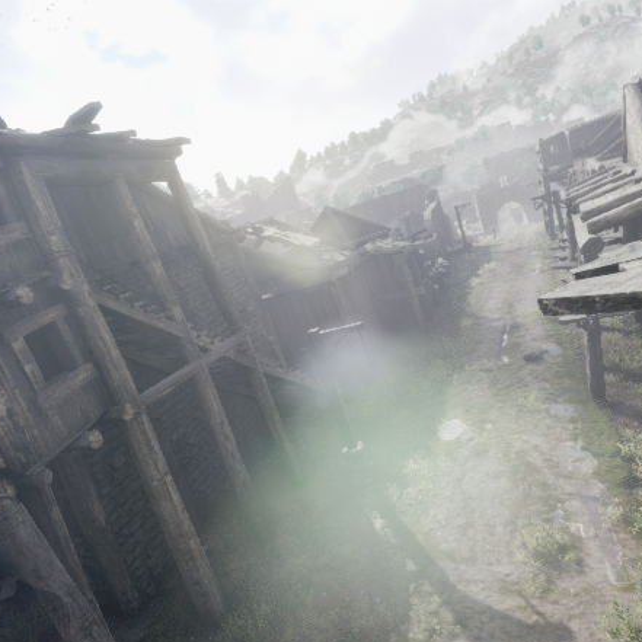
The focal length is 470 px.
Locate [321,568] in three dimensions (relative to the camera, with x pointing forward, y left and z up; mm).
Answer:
(10874, -4, -5617)

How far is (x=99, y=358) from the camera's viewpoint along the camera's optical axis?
918cm

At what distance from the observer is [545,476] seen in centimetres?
1132

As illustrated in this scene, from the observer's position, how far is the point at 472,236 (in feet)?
189

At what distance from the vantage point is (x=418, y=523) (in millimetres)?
11274

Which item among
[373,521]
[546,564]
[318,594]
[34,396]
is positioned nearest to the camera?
[34,396]

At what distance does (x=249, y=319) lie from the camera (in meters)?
18.2

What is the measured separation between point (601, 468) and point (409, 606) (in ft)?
18.7

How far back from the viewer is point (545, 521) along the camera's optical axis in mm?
9955

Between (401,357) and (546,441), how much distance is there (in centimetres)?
1072

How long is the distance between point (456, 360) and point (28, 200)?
16932mm

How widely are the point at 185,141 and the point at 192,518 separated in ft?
33.1

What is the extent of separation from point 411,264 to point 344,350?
8142 mm

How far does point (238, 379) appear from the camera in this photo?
15.9 metres

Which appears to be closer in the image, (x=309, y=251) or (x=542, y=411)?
(x=542, y=411)

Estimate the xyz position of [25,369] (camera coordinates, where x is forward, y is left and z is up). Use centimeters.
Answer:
(789, 494, -79)

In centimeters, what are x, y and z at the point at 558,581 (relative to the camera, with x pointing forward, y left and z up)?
(847, -423, -463)

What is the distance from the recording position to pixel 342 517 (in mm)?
12418

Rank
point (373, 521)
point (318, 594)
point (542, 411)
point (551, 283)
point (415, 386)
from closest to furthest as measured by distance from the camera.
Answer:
point (318, 594)
point (373, 521)
point (542, 411)
point (415, 386)
point (551, 283)

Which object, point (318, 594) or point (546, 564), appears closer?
point (546, 564)

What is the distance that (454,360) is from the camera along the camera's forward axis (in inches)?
810

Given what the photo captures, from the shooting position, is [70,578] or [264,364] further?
[264,364]

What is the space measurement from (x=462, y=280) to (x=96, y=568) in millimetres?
29275
